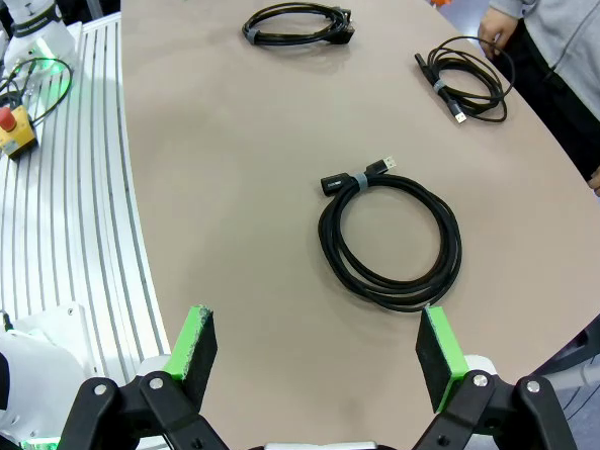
Operator: Calculate the distance from pixel 208,439 to pixel 273,387. I need it in inches.
Robot: About 10 inches.
Operator: Need to know the nearer one: pixel 260,274 or pixel 273,387.
Robot: Closer: pixel 273,387
Operator: What's the camera's distance to pixel 437,57 in inches?
Robot: The depth is 21 inches.
Operator: please estimate depth for pixel 14,52
I need it in inches.
Robot: The camera is 24 inches from pixel 14,52.
Operator: Please tell me the depth of pixel 584,426 as seen from the camera. I need it in inches.
Robot: 39 inches.
